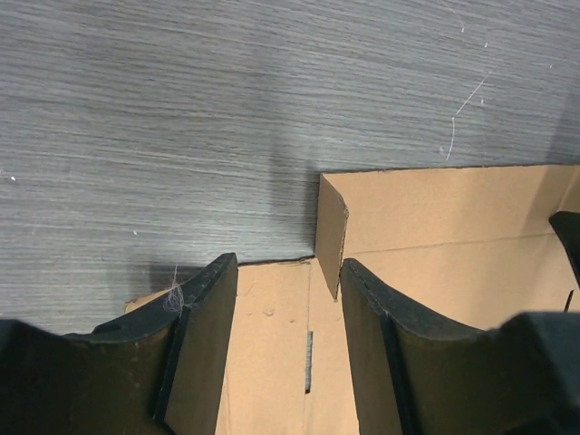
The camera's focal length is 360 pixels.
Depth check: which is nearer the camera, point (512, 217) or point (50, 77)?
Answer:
point (50, 77)
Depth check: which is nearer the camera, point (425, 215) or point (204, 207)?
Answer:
point (204, 207)
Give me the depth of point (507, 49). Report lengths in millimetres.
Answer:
231 mm
